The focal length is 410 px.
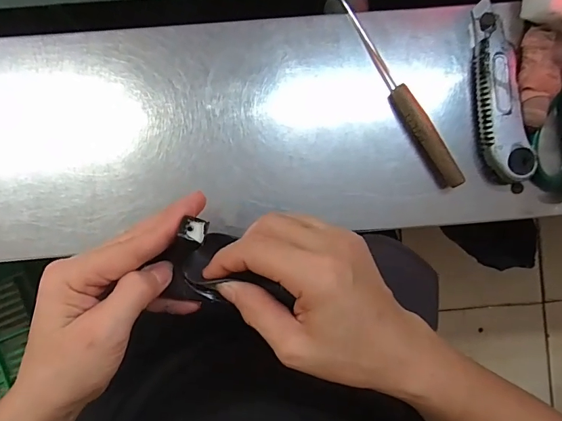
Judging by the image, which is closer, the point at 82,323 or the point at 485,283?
the point at 82,323

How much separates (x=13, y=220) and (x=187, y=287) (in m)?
0.200

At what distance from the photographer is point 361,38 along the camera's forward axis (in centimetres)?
38.7

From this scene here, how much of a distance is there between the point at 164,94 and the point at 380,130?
195 mm

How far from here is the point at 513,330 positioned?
48.41 inches

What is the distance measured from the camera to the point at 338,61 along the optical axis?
15.03 inches

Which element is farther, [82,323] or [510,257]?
[510,257]

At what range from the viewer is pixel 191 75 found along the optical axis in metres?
0.368

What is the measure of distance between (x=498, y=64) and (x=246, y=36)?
0.220 meters

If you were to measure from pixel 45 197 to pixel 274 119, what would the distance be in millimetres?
212

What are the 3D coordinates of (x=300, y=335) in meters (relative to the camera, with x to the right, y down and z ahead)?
(0.011, 0.068, 0.220)

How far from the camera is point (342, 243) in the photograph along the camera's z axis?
0.747ft

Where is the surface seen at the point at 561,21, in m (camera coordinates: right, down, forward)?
(0.244, -0.164, 0.382)

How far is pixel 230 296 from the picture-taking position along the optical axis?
0.246 metres

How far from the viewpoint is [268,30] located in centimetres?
37.4

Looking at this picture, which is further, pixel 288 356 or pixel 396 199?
pixel 396 199

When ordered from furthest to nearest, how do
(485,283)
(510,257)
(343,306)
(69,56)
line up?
(485,283)
(510,257)
(69,56)
(343,306)

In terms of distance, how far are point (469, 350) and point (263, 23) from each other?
120.7cm

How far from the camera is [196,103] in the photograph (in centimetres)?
36.6

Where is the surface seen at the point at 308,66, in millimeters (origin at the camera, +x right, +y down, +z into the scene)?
(24, -128, 377)

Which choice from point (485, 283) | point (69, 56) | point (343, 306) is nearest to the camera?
point (343, 306)

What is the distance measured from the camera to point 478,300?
1205 mm

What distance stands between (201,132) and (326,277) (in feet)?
0.688
